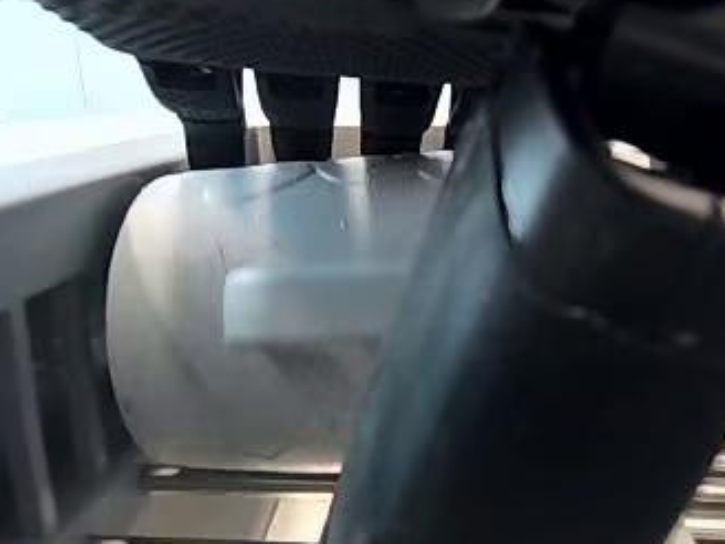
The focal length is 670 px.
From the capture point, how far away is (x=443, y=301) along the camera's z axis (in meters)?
0.060

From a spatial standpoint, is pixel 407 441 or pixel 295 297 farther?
pixel 295 297

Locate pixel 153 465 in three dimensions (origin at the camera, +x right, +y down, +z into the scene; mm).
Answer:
(-38, 35, 128)

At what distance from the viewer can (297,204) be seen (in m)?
0.107

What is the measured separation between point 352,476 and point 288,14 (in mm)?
48

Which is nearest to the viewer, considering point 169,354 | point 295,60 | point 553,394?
point 553,394

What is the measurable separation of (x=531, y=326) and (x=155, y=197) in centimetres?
7.8

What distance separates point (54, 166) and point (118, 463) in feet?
0.178

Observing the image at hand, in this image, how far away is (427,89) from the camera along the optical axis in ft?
0.341

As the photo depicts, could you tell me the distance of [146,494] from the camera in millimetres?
130

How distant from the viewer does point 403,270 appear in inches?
3.93

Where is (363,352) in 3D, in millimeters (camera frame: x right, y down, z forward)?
(0, 12, 103)

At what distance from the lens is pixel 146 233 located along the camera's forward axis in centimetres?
11.1

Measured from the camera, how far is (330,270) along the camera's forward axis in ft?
0.332

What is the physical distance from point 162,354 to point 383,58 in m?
0.062

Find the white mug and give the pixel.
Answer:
(270, 310)

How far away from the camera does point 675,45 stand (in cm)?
5.3

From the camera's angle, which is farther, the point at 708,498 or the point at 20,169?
the point at 708,498
